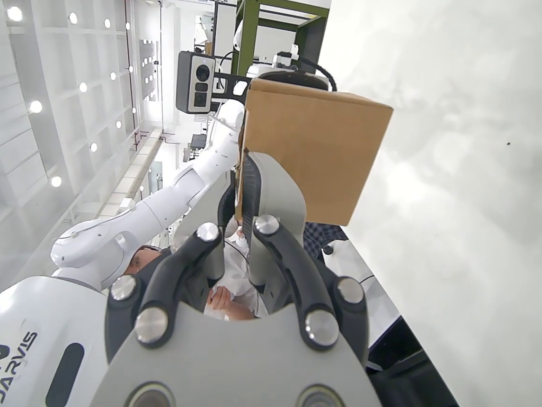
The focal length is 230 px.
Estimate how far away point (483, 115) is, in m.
0.22
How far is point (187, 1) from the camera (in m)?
5.54
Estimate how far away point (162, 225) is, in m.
0.53
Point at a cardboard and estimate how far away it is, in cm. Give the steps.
Location: (325, 138)
Edges: (243, 127), (369, 171)
Apparent size = √((369 - 243)² + (171 - 127)²) = 133 px
Real size ≈ 9.0 cm
Distance from the camera = focal length × real size / apparent size = 230 × 9.0 / 133 = 15.6 cm
